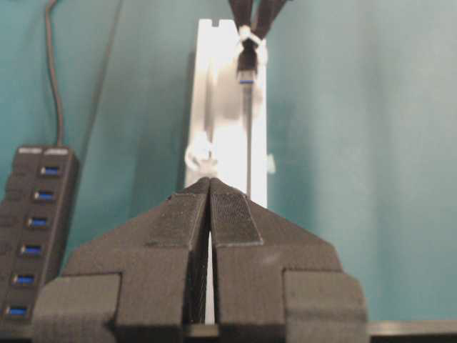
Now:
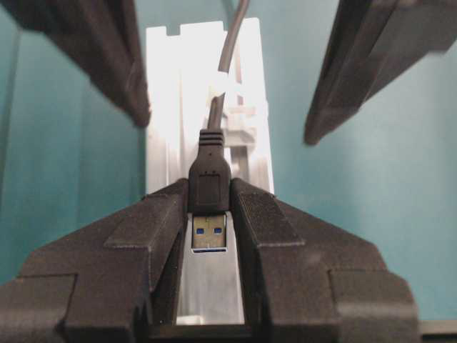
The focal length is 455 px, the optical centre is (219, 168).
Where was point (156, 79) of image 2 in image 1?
[202, 46]
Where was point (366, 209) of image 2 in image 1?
[318, 131]
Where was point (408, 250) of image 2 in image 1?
[340, 154]
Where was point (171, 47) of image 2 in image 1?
[212, 32]
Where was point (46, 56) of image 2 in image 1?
[133, 33]
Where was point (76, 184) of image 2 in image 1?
[145, 102]
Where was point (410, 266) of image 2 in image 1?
[341, 162]
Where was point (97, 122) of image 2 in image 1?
[161, 71]
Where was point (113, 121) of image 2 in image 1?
[171, 72]
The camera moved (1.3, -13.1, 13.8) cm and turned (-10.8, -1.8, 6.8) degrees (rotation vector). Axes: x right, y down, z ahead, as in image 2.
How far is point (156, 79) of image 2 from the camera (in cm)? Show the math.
Same point in image 1: (202, 46)
Lens distortion: small
Corrected for the turn = (202, 46) rotated by (10.8, 1.8, -6.8) degrees = (195, -49)
Shift in y = -49 - 79 = -128 px
Pixels from centre = -49 - 168 = -217 px
Depth = (focal length · move down - pixels from centre · move ahead) / shift = (455 · (-13.1) - (-217) · 13.8) / (-128) = (-5960.5 - (-2994.6)) / (-128) = -2965.9 / (-128) = 23.2 cm
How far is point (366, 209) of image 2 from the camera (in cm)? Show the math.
Same point in image 1: (318, 131)
Lens distortion: small
Corrected for the turn = (318, 131) rotated by (10.8, 1.8, -6.8) degrees = (326, 29)
Shift in y = 29 - 209 = -180 px
Pixels from centre = 29 - 168 = -139 px
Depth = (focal length · move down - pixels from centre · move ahead) / shift = (455 · (-13.1) - (-139) · 13.8) / (-180) = (-5960.5 - (-1918.2)) / (-180) = -4042.3 / (-180) = 22.5 cm
